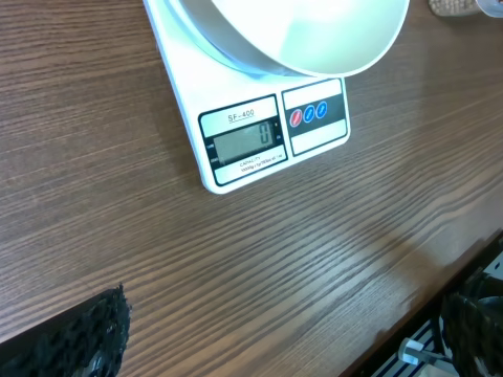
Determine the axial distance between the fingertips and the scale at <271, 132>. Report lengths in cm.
Still 19.3 centimetres.
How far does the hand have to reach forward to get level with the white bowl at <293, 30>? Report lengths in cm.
Around 22.8 centimetres to go.
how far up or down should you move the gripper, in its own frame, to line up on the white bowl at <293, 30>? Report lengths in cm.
The gripper should go 6.7 centimetres up.
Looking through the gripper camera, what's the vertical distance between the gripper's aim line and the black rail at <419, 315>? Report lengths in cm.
The black rail at <419, 315> is 26.6 centimetres down.
